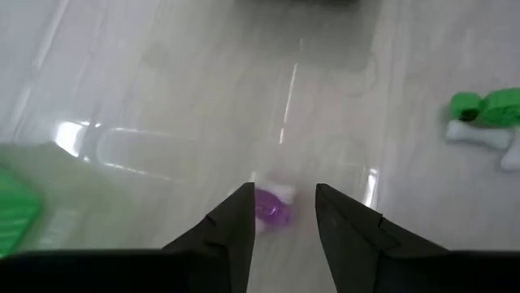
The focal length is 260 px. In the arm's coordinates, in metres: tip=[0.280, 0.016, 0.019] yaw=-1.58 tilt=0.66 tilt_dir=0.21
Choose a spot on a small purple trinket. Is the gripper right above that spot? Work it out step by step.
Small purple trinket: at (275, 211)
Where the gripper would land: (290, 200)
Offset right in the picture ~ -0.008 m
Offset up in the picture ~ -0.005 m
Picture right, in the arm's axes = (cos(yaw), sin(yaw)) = (cos(-1.58), sin(-1.58)) = (-0.009, -1.000)
Picture up, in the arm's axes = (-sin(yaw), cos(yaw)) = (1.000, -0.009)
Move = offset right * picture right + offset up * picture up = -0.008 * (-0.009, -1.000) + (-0.005) * (1.000, -0.009) = (-0.005, 0.008) m
New position = tip + move = (0.280, 0.016) + (-0.005, 0.008) = (0.275, 0.024) m
Distance to move = sqrt((-0.005)**2 + 0.008**2) = 0.009 m
Lined up (within 0.02 m)? 0.009 < 0.02, so yes
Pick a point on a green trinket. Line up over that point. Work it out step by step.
Green trinket: at (487, 107)
Where the gripper would land: (290, 200)
Offset right in the picture ~ 0.089 m
Offset up in the picture ~ 0.037 m
Picture right, in the arm's axes = (cos(yaw), sin(yaw)) = (cos(-1.58), sin(-1.58)) = (-0.009, -1.000)
Picture up, in the arm's axes = (-sin(yaw), cos(yaw)) = (1.000, -0.009)
Move = offset right * picture right + offset up * picture up = 0.089 * (-0.009, -1.000) + 0.037 * (1.000, -0.009) = (0.036, -0.089) m
New position = tip + move = (0.280, 0.016) + (0.036, -0.089) = (0.316, -0.073) m
Distance to move = sqrt(0.036**2 + (-0.089)**2) = 0.096 m
Already lined up (within 0.02 m)? 0.096 >= 0.02, so no
